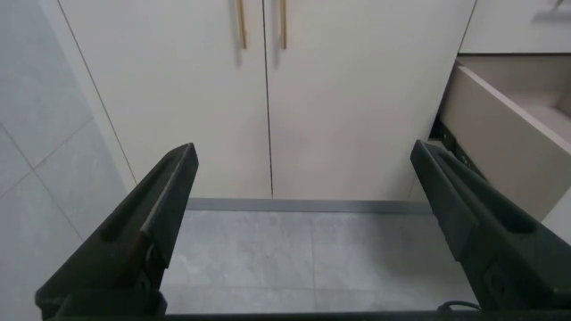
Of pixel (403, 181) and pixel (303, 45), the more remote from the camera is pixel (403, 181).
Of pixel (488, 140) and the grey floor at (294, 259), the more remote from the camera is the grey floor at (294, 259).
Of pixel (227, 279) and pixel (310, 222), the more remote from the camera is pixel (310, 222).
Of pixel (380, 130) and pixel (191, 242), the more remote from the camera is pixel (191, 242).
